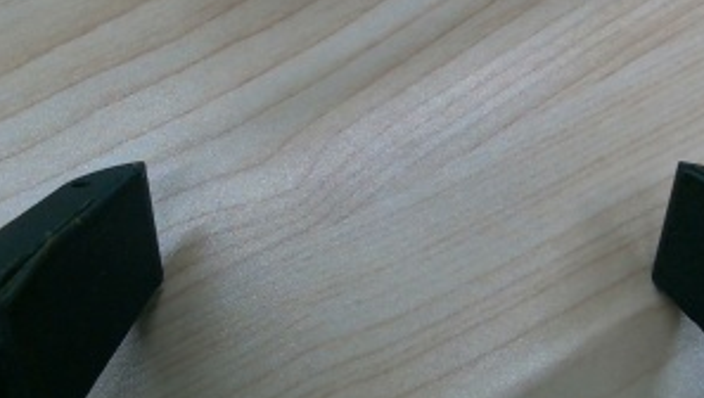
Camera-to-spot at (631, 29) range (m)? Answer: 0.160
What distance is there between the spot at (193, 69) and the spot at (50, 212) (m)? Answer: 0.088
Straight-line distance, the spot at (463, 309) to the spot at (669, 280) (m)? Answer: 0.046
The spot at (641, 79) to the spot at (453, 3), how far (m)? Answer: 0.063
How much further from the camera does the spot at (453, 3) appear to be than the spot at (463, 309) (m)? Answer: 0.038
